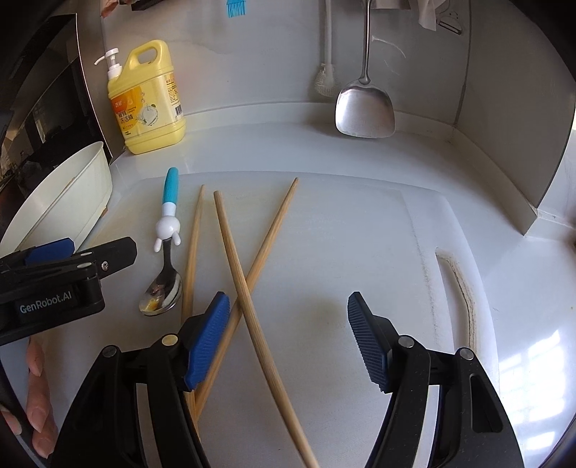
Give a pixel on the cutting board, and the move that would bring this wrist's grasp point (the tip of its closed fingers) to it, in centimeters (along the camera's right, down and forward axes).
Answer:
(360, 252), offset (5.0, -3.2, 2.6)

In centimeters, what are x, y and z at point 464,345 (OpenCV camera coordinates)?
(11.8, 6.8, 10.4)

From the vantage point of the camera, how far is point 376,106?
0.267 metres

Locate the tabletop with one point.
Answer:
(533, 356)

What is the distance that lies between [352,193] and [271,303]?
128 millimetres

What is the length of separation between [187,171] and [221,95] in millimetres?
204

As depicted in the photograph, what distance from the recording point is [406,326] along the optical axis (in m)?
0.117

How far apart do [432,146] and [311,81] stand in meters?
0.246

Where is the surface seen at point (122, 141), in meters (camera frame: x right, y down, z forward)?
(-0.400, -0.251, 0.376)

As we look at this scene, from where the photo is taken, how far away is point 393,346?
0.070m

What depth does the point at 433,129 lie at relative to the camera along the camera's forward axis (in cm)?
32.9

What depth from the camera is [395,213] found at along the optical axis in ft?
0.593

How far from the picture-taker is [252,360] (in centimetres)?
11.0

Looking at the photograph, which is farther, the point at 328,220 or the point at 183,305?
the point at 328,220

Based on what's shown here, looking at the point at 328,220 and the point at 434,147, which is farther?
the point at 434,147

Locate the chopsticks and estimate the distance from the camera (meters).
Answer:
(228, 239), 0.157 meters

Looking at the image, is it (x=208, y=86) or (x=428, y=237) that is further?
(x=208, y=86)

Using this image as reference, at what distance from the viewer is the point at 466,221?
18.8cm

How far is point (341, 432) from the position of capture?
0.082 m

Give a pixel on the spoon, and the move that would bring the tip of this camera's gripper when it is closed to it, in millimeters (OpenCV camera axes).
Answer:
(162,292), offset (-82, -7, -6)

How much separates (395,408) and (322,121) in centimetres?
41.8
